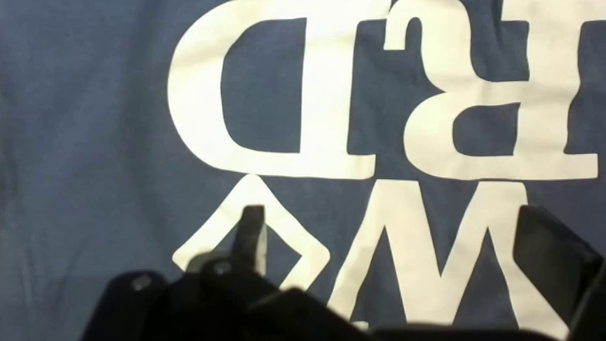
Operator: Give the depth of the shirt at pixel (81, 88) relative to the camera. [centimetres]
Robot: Around 27.3 cm.
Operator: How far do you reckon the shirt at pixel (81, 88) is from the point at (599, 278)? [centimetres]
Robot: Around 26.9 cm.
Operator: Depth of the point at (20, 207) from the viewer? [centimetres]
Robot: Around 28.7 cm.
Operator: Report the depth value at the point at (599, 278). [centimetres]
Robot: Around 10.9 cm.
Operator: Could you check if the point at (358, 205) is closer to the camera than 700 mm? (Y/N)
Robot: Y.
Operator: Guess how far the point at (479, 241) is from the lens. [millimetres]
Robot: Around 284 mm.
